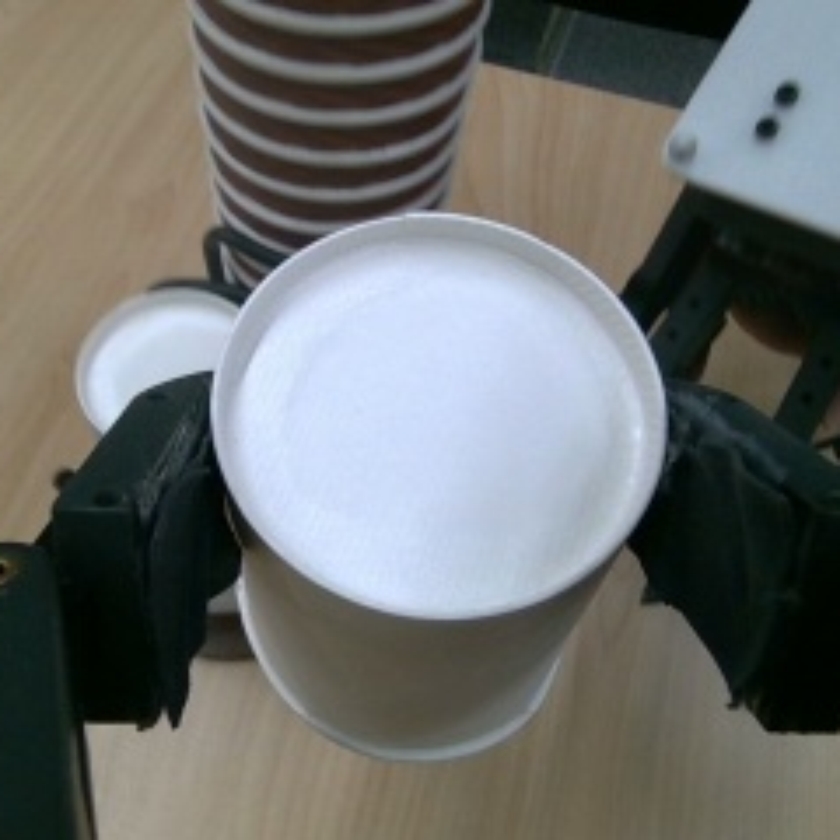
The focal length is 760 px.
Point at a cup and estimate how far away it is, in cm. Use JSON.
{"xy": [439, 386], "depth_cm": 9.6}
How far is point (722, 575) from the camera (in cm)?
8.5
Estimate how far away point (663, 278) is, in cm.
21.7
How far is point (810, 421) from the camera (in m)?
0.19
